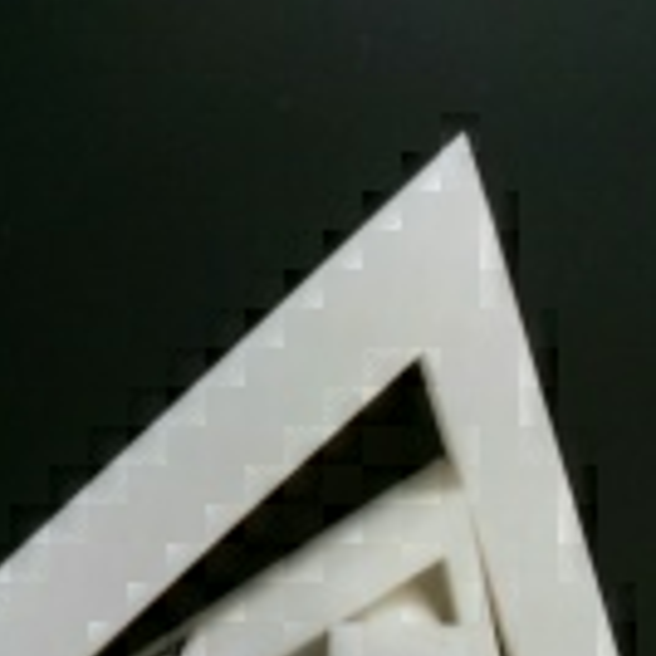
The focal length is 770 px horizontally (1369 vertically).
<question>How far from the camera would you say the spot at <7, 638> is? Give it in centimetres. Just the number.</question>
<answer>16.9</answer>
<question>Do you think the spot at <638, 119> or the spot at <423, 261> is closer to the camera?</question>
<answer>spot at <423, 261></answer>
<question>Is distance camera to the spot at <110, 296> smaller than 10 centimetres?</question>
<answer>No</answer>
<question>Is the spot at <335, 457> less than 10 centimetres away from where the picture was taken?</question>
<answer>No</answer>
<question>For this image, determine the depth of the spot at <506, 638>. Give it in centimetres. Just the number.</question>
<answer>17.3</answer>
